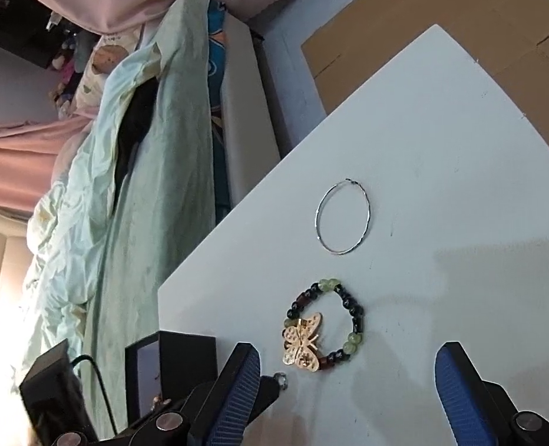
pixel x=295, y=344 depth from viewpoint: 23.7 centimetres
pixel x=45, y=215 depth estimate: 139.8 centimetres
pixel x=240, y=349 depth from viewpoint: 10.9 centimetres
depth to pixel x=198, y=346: 31.5 centimetres
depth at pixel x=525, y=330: 12.9 centimetres
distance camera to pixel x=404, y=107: 22.1 centimetres
